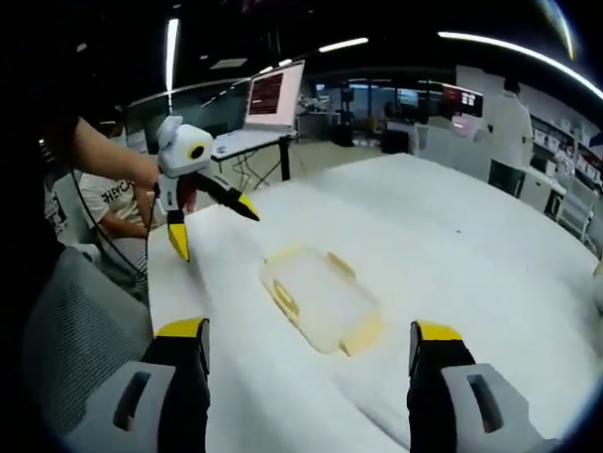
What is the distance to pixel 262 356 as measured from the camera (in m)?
0.21

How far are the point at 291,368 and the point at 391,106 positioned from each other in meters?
5.14

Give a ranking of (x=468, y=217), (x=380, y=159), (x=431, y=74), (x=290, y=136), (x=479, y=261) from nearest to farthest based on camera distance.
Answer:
(x=479, y=261)
(x=468, y=217)
(x=290, y=136)
(x=380, y=159)
(x=431, y=74)

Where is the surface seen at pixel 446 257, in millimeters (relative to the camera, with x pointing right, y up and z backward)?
(267, -55, -319)

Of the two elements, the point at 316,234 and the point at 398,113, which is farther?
the point at 398,113

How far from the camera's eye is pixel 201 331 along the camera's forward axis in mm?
89

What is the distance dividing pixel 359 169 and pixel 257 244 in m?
0.52

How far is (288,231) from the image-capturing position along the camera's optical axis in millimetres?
421

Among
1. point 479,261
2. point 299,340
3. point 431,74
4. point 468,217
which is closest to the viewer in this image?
point 299,340

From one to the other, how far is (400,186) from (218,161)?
20.87 inches

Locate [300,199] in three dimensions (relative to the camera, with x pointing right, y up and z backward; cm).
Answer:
(-0.2, 6.9, -54.0)

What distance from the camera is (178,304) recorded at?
0.881 ft

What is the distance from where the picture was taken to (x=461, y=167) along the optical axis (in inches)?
39.71

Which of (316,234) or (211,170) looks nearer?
(211,170)

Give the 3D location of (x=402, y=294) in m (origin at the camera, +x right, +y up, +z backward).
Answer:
(0.145, -0.098, -0.266)

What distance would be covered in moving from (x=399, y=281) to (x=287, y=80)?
0.66 metres

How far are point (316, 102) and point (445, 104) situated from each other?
143.29 inches

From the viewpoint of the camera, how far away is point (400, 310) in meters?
0.24

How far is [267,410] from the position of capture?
149 mm

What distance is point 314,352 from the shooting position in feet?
0.68

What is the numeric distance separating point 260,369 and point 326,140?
17.207 ft

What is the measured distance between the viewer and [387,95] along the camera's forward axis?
3.85m
